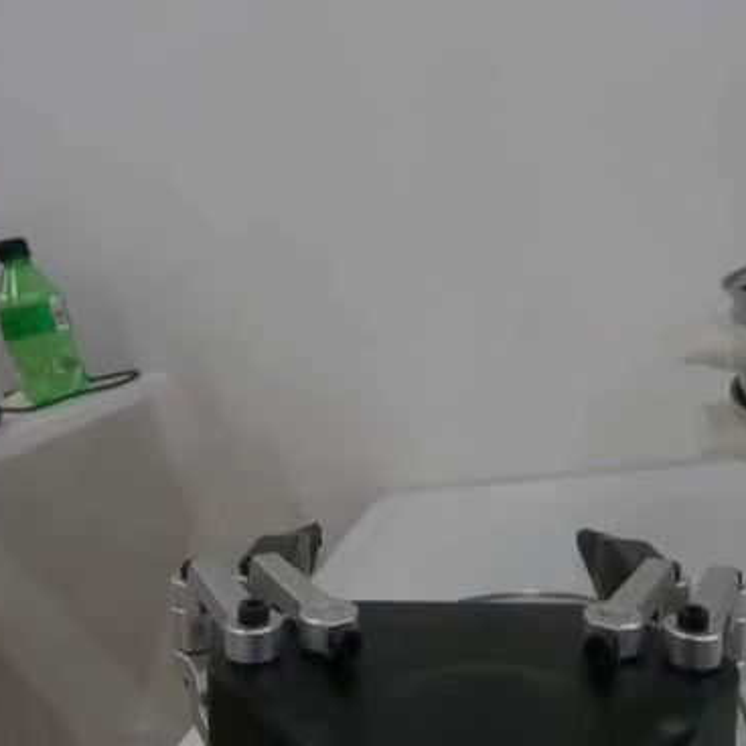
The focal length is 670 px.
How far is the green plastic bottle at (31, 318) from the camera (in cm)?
64.0
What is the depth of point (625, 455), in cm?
73.6
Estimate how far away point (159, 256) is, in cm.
86.0
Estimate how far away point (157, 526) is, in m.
0.979
